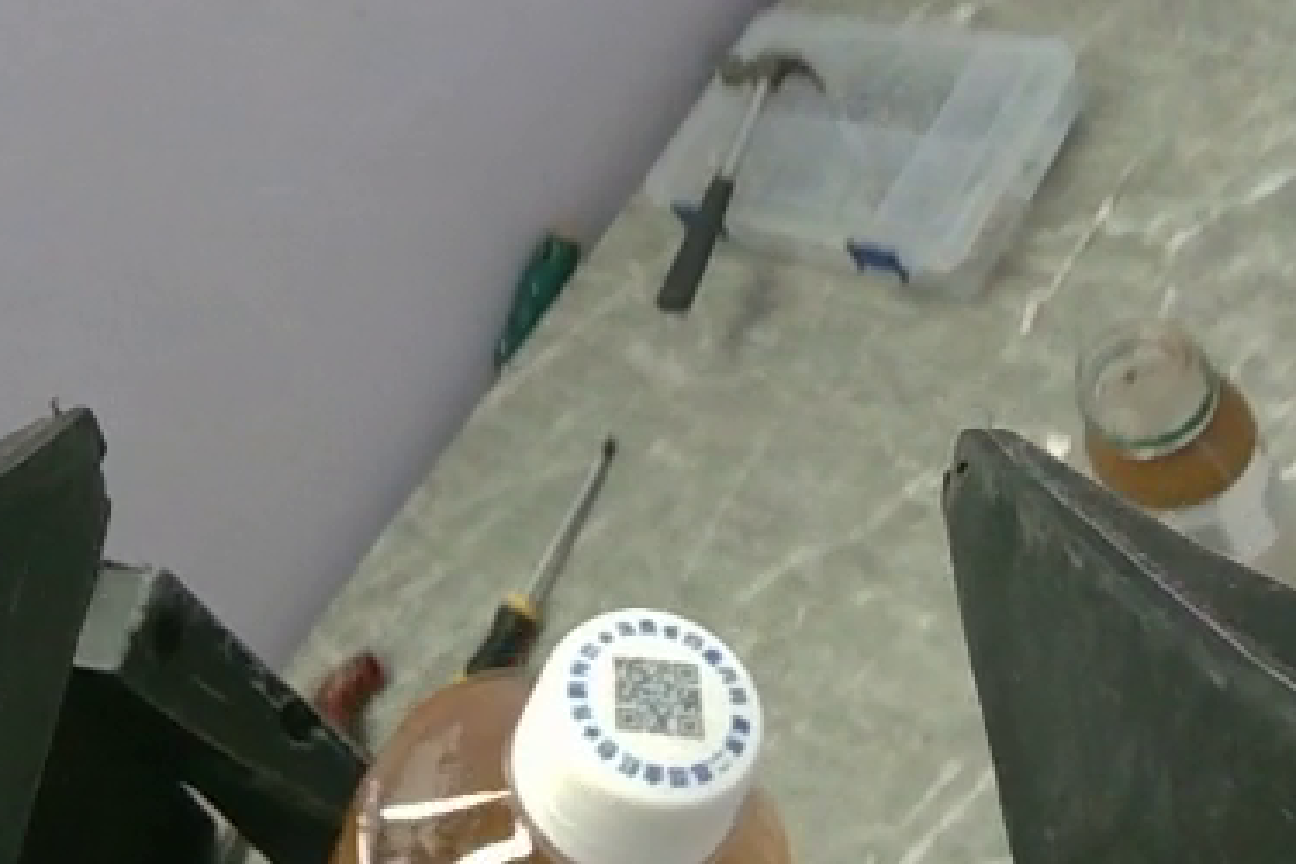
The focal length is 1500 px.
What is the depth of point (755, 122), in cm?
80.1
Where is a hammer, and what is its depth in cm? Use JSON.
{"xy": [758, 70], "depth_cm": 81.3}
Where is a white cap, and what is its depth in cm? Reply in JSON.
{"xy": [637, 744], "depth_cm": 18.1}
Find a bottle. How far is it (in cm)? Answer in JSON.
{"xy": [1176, 433], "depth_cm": 45.1}
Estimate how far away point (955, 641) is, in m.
0.615
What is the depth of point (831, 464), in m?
0.702
